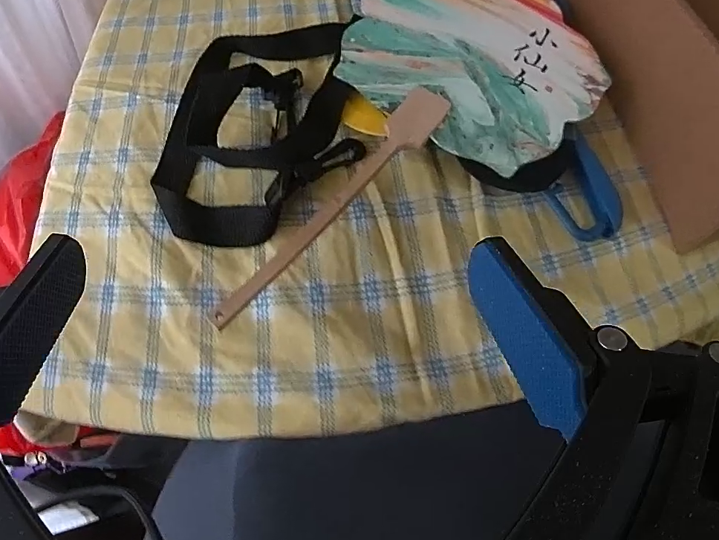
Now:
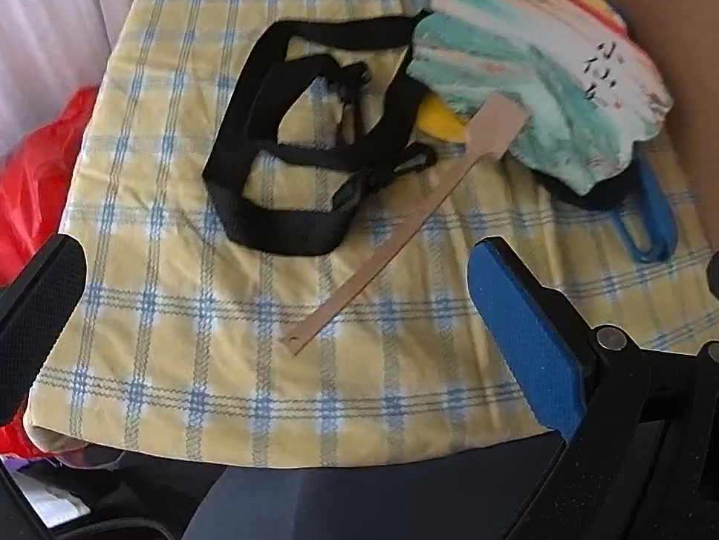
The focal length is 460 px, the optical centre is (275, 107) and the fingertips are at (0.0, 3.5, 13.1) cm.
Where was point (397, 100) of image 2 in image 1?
[322, 101]
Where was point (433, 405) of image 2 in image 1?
[362, 380]
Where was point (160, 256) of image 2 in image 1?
[116, 253]
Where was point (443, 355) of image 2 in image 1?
[371, 333]
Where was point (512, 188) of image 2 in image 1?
[441, 176]
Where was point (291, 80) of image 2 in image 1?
[221, 89]
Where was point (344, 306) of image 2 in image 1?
[264, 287]
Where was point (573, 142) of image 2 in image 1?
[498, 128]
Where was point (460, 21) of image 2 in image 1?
[387, 23]
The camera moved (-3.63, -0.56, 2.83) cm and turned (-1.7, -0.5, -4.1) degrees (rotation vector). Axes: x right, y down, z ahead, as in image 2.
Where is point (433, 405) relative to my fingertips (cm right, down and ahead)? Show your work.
Match in image 1: (362, 380)
Lens distortion: too large to triangulate
Depth by eye ≈ 16.8 cm
Right of the camera ≈ 7.2 cm
Down from the camera ≈ 13.5 cm
From the fingertips = (right, down, depth) - fingertips = (7.2, 13.5, 16.8) - (0.0, 3.5, 13.1) = (7.2, 10.0, 3.7) cm
Between the fingers? no
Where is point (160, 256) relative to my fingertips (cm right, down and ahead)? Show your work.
Match in image 1: (116, 253)
Lens distortion: too large to triangulate
Depth by eye ≈ 22.0 cm
Right of the camera ≈ -5.8 cm
Down from the camera ≈ 7.6 cm
From the fingertips = (right, down, depth) - fingertips = (-5.8, 7.6, 22.0) - (0.0, 3.5, 13.1) = (-5.8, 4.1, 8.9) cm
Between the fingers? no
